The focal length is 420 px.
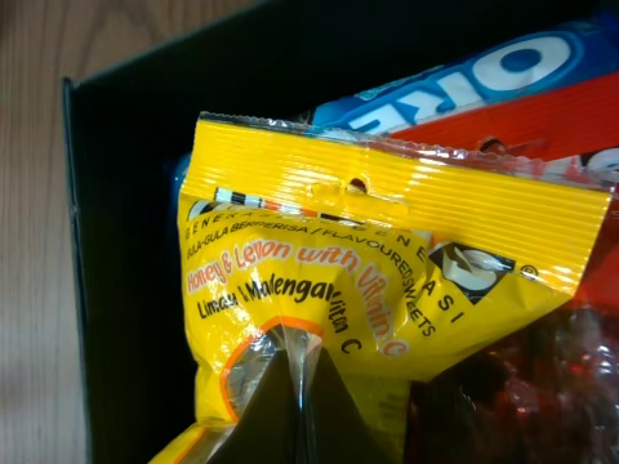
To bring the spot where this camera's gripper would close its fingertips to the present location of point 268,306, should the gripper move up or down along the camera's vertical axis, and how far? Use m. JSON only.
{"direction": "up", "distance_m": 0.018}

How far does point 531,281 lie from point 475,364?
0.027 m

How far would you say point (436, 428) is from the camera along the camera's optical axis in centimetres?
10.7

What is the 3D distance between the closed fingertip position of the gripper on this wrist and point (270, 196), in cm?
4.9

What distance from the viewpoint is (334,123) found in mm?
142

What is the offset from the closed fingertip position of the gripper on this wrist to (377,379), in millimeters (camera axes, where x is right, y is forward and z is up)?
(19, 0, 1)

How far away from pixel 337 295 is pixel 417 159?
0.131 ft

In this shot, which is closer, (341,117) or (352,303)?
(352,303)

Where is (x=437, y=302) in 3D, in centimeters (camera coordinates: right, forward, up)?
(2.8, 9.3, -1.5)

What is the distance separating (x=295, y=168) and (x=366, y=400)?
0.060 metres

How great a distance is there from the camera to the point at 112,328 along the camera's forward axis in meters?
0.130

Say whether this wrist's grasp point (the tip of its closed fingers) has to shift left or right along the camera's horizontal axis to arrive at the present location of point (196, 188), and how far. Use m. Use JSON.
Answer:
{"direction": "left", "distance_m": 0.030}

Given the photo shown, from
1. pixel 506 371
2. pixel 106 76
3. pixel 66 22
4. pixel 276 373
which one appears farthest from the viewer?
pixel 66 22

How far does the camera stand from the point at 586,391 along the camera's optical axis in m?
0.097

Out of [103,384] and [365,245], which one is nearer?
[365,245]

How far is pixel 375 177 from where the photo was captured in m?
0.106

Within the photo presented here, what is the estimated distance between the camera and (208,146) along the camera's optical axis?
125 mm

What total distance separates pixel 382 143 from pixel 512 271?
0.043 metres

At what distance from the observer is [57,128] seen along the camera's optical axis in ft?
0.785

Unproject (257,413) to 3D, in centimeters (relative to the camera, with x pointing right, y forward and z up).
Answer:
(-0.8, 6.8, -2.9)

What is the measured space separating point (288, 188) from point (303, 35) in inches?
2.19

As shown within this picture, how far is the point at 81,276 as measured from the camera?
12.1 centimetres

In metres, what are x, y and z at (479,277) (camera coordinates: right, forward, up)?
(0.038, 0.094, -0.010)

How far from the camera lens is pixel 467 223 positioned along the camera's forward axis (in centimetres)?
9.9

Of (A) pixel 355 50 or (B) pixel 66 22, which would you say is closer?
(A) pixel 355 50

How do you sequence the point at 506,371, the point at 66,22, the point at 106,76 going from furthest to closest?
the point at 66,22
the point at 106,76
the point at 506,371

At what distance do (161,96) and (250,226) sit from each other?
0.250ft
